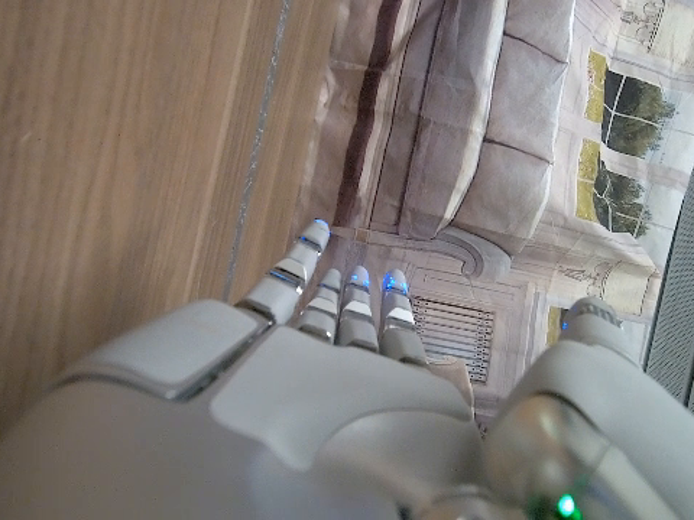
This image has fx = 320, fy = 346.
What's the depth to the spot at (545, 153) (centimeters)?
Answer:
55.6
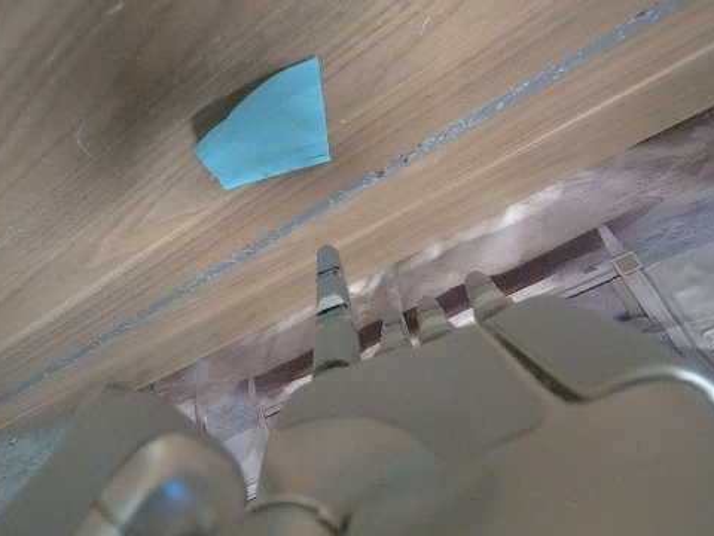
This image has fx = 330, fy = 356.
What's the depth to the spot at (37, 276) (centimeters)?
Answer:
24.2
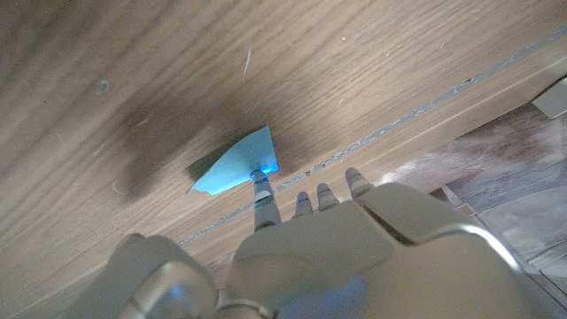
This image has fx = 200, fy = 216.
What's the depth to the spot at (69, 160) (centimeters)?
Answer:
10.7
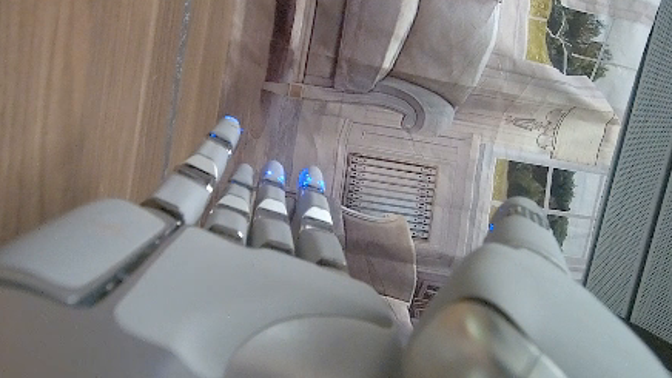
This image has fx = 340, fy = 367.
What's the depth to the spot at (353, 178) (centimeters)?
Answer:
67.0
